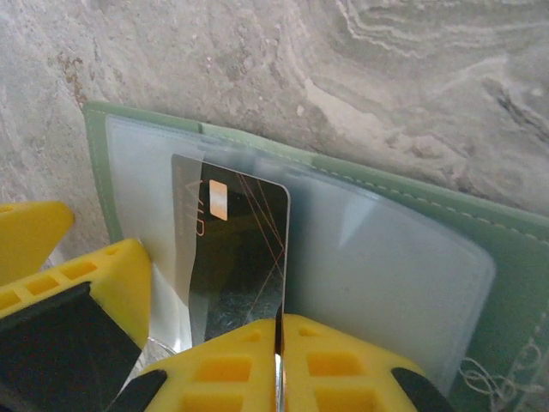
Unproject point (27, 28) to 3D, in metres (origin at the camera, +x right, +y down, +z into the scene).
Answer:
(-0.147, -0.105, 0.196)

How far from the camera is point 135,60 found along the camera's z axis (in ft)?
0.45

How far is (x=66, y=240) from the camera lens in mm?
209

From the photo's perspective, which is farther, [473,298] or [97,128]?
[97,128]

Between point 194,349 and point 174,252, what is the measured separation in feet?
0.21

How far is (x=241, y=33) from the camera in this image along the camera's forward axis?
0.10 meters

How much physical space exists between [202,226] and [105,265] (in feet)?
0.13

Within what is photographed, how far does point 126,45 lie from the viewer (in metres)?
0.14

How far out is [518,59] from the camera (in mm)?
64

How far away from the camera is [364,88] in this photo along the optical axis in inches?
3.25

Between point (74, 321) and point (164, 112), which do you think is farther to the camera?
point (164, 112)

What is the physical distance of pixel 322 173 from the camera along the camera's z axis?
91 mm

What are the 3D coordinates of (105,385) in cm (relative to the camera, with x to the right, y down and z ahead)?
(-5.8, 6.1, 11.4)

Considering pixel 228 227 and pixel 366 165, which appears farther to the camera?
pixel 228 227

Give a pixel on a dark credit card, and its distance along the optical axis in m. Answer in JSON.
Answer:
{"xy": [236, 249], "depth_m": 0.108}

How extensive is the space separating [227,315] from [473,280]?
78 millimetres

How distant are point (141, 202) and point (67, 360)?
0.06 m

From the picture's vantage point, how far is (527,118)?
6.4 centimetres
